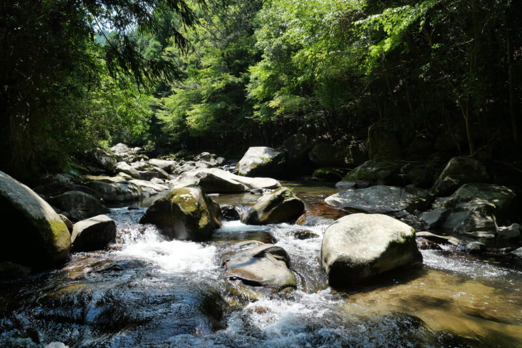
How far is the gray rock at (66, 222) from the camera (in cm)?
535.9
